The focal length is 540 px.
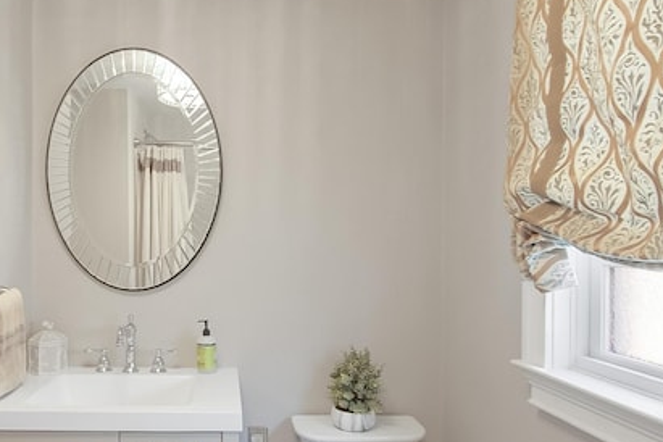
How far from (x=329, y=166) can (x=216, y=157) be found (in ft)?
1.40

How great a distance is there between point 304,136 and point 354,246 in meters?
0.45

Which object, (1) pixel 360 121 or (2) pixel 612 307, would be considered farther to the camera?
(1) pixel 360 121

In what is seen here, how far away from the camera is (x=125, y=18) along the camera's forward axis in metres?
1.95

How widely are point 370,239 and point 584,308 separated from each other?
83 cm

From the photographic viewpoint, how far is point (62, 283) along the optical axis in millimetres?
1892

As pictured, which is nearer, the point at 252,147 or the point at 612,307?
the point at 612,307

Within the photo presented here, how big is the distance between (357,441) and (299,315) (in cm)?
49

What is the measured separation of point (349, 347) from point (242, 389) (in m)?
0.43

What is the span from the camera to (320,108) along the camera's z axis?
6.70 feet

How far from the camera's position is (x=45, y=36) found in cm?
191

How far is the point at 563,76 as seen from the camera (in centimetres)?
115

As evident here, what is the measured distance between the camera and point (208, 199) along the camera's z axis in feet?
6.44

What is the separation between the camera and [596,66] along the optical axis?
42.1 inches

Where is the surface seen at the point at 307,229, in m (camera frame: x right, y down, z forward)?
(-0.10, 0.03, 2.03)

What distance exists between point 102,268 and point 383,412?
119 centimetres

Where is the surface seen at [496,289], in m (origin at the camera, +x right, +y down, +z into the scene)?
(0.48, 0.21, 1.66)

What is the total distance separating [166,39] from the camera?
1.97m

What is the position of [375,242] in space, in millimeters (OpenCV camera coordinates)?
(155, 84, 2062)

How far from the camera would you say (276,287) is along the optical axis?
2.00 meters

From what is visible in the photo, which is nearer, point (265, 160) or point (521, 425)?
point (521, 425)
